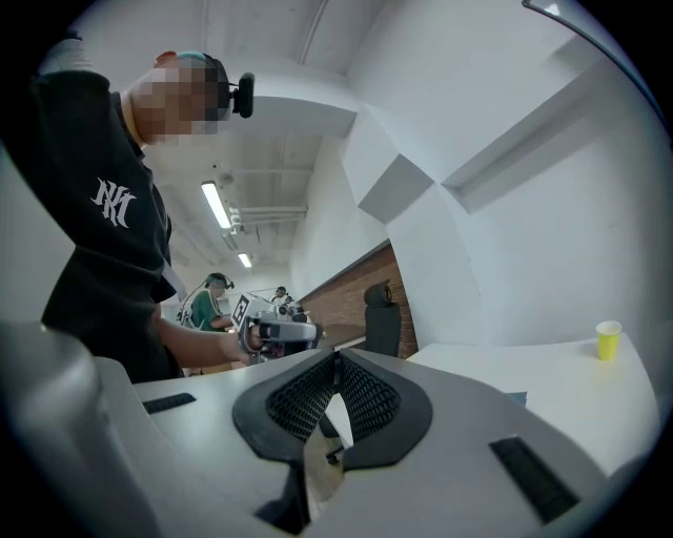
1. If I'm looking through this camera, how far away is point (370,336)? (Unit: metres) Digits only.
1.087
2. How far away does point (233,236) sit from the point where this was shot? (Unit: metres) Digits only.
3.012
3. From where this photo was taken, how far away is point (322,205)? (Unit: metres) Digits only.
1.974
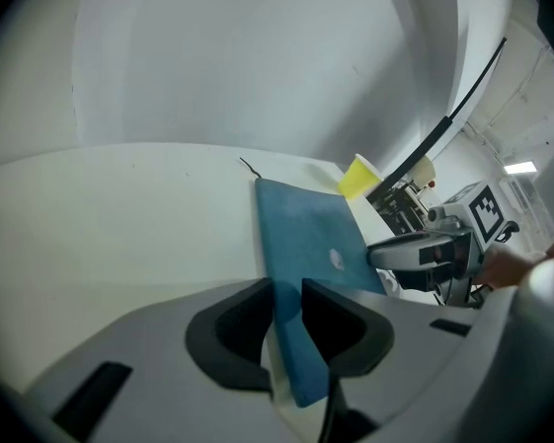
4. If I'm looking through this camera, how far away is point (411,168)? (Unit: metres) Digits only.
0.419
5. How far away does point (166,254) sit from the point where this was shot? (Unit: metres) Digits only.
0.097
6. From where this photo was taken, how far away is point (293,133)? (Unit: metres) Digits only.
0.474
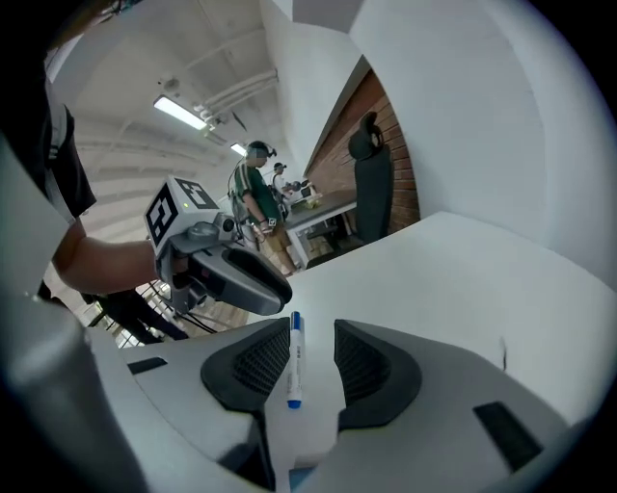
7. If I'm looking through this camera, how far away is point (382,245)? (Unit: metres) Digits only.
0.337
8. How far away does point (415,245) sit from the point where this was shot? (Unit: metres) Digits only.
0.277
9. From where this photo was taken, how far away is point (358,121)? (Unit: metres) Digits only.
0.801
